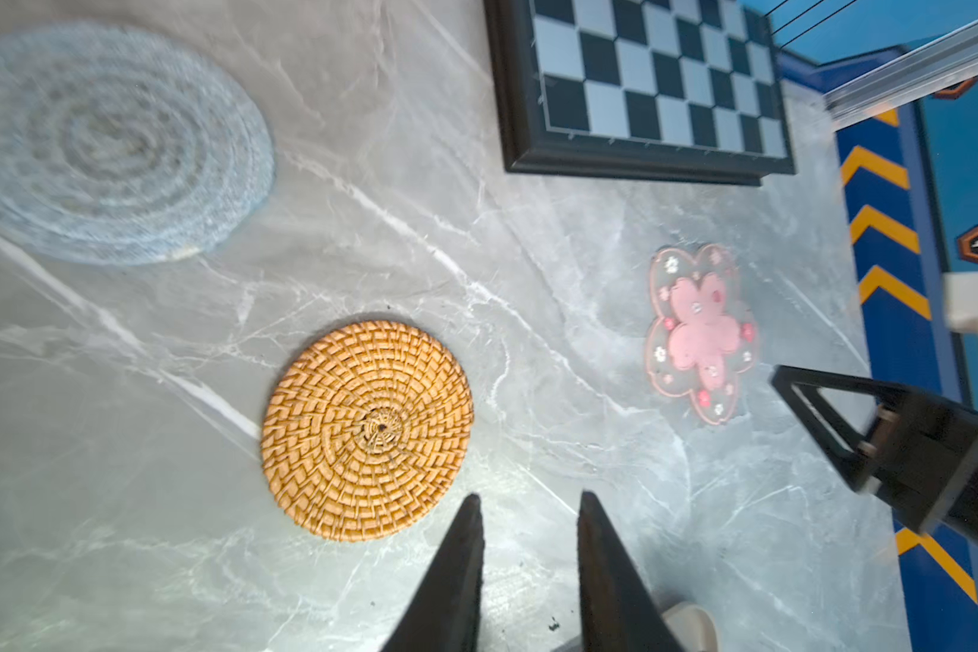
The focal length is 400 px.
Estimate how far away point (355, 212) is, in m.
0.229
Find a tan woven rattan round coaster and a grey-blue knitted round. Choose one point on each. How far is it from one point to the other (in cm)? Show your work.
Tan woven rattan round coaster: pixel (368, 420), depth ≈ 21.7 cm
Grey-blue knitted round: pixel (126, 162), depth ≈ 17.8 cm
Offset across the image ≈ 15.0 cm
Depth offset = 21.7 − 17.8 = 3.9 cm
Total distance = √(offset across the image² + depth offset²) = √(15.0² + 3.9²) = 15.5 cm
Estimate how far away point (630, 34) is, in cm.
30.5
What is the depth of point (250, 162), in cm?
20.1
